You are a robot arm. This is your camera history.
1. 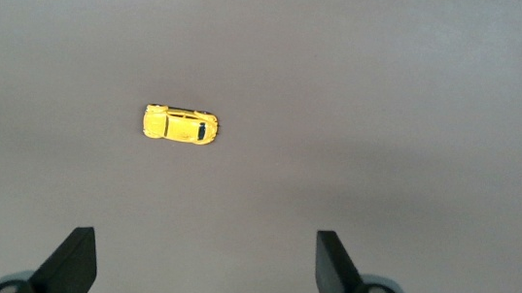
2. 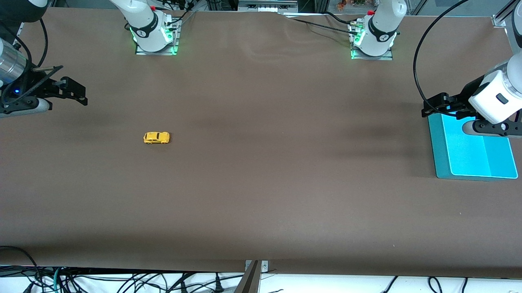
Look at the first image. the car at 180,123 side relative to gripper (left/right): Left.
